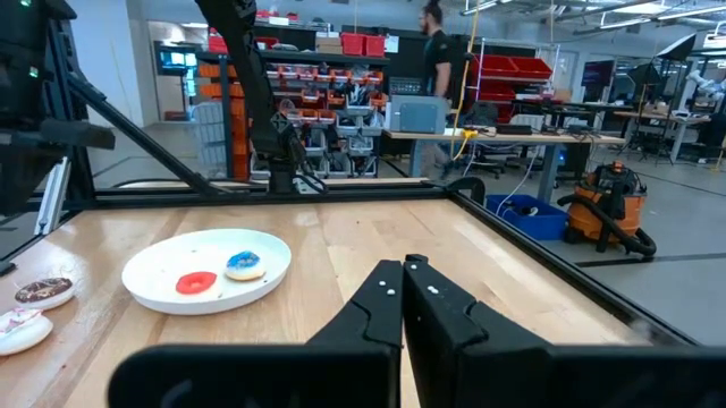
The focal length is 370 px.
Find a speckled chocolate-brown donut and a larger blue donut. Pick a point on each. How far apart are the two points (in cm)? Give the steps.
Speckled chocolate-brown donut: pixel (47, 288), depth ≈ 39.2 cm
Larger blue donut: pixel (245, 260), depth ≈ 45.6 cm
Gap across the image ≈ 19.5 cm
Depth gap = 45.6 - 39.2 = 6.4 cm
Total distance = √(gap across the image² + depth gap²) = √(19.5² + 6.4²) = 20.5 cm
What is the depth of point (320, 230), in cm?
61.5
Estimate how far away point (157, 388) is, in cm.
3.6
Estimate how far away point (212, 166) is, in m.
2.79
